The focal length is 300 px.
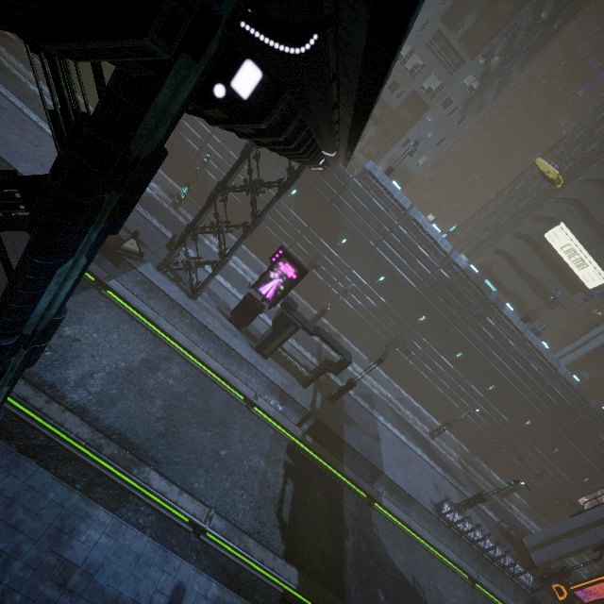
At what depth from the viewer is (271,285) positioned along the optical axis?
735 inches

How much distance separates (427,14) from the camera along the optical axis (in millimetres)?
33406

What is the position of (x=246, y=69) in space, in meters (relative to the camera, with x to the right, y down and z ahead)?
(-0.62, -2.61, 3.39)

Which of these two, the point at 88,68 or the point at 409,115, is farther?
the point at 409,115

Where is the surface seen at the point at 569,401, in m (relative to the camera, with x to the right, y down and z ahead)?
(29.57, 11.00, 33.38)

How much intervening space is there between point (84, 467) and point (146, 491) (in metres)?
2.16

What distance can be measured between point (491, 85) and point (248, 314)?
39519mm

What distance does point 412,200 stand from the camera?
63.8 m

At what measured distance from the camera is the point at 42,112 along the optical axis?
21.2 metres

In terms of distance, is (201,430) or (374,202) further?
(374,202)

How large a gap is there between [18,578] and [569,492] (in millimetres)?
51939

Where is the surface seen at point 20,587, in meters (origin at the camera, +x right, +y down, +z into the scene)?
(-6.38, 6.46, 6.84)

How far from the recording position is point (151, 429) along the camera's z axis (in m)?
12.5

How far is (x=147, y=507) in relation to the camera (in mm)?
10508

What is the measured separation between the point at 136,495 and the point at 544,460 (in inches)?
1766

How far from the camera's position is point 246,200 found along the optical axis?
2944cm

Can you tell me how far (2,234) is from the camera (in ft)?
45.3

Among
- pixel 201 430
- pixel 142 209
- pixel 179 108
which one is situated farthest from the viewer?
pixel 142 209

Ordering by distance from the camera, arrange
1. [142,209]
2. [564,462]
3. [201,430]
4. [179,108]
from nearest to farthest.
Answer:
[179,108], [201,430], [142,209], [564,462]

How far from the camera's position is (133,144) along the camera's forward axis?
303cm

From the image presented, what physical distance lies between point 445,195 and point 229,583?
68.9 meters

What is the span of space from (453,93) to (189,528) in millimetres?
46666
